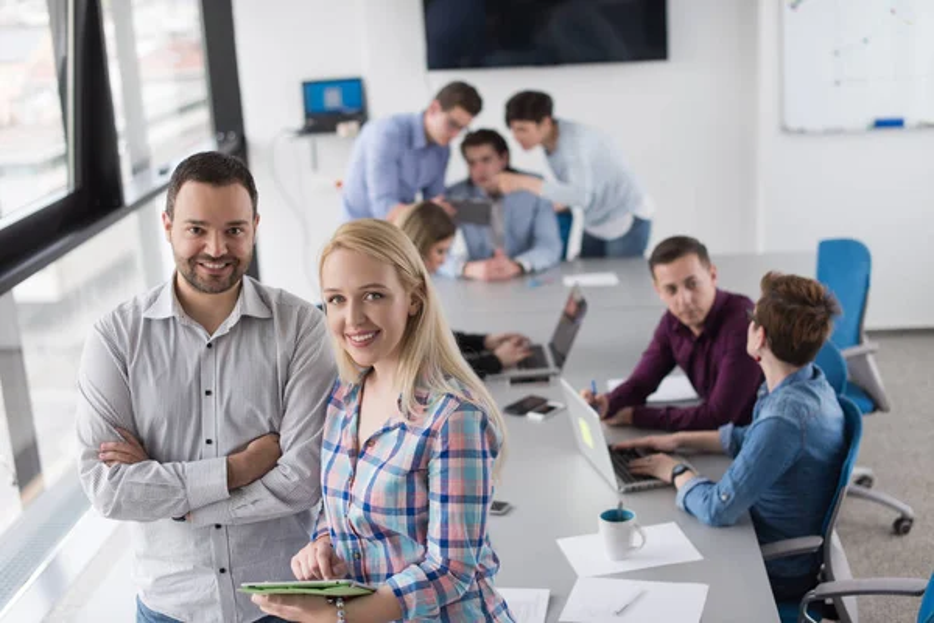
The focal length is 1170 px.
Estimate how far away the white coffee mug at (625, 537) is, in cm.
280.5
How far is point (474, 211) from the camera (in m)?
5.20
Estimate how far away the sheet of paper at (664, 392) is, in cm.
398.4
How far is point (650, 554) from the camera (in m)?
2.84
